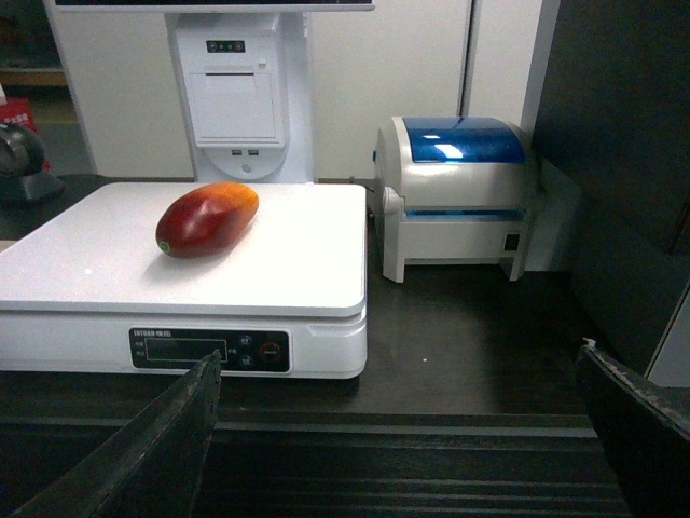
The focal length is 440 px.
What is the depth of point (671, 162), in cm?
26.5
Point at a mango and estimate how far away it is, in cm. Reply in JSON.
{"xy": [207, 220], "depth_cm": 37.8}
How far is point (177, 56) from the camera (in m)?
0.556
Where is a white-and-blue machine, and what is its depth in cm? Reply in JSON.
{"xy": [457, 195], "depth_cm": 48.1}
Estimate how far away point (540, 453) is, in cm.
38.4
